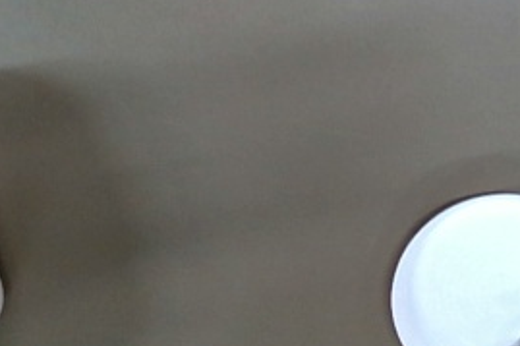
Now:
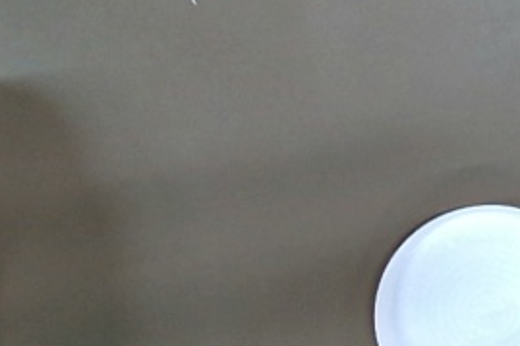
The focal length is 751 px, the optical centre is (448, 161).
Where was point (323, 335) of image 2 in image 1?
[340, 315]
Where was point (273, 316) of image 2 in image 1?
[291, 297]
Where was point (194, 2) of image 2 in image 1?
out of view
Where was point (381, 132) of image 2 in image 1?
[397, 121]
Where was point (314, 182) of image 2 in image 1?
[330, 169]
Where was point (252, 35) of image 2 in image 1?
[268, 24]
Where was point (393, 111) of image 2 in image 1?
[409, 100]
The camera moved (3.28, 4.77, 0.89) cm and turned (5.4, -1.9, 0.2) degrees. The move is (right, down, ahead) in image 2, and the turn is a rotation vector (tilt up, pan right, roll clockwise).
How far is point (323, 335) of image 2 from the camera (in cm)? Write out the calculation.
In image 1: (340, 315)
Lens distortion: small
Corrected for the turn = (340, 315) rotated by (-5.4, 1.9, -0.2) degrees = (364, 390)
Disparity in y = 390 − 335 = 55 px
Pixels from centre = 390 − 161 = 229 px
Depth = (focal length × move down − pixels from centre × move ahead) / disparity = (751 × 4.77 − 229 × 0.89) / 55 = (3582.27 − 203.81) / 55 = 3378.46 / 55 = 61.4 cm
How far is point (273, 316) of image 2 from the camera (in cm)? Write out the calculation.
In image 1: (291, 297)
Lens distortion: small
Corrected for the turn = (291, 297) rotated by (-5.4, 1.9, -0.2) degrees = (314, 371)
Disparity in y = 371 − 316 = 55 px
Pixels from centre = 371 − 161 = 210 px
Depth = (focal length × move down − pixels from centre × move ahead) / disparity = (751 × 4.77 − 210 × 0.89) / 55 = (3582.27 − 186.9) / 55 = 3395.37 / 55 = 61.7 cm
